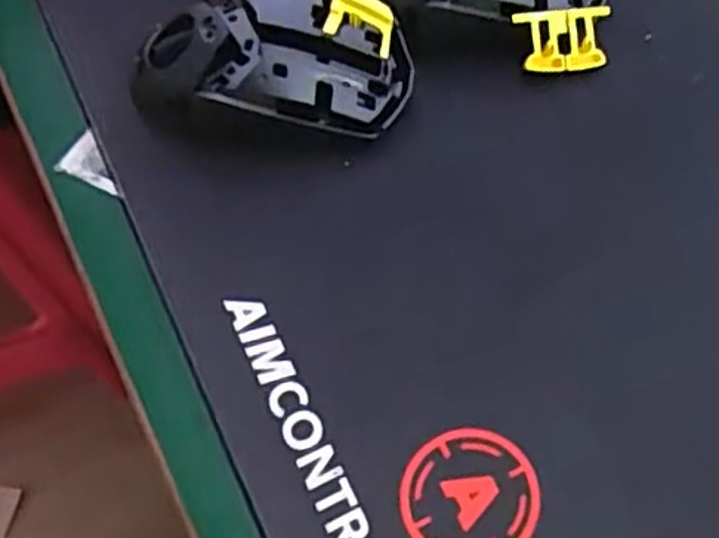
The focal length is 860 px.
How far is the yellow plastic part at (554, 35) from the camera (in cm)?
38.2
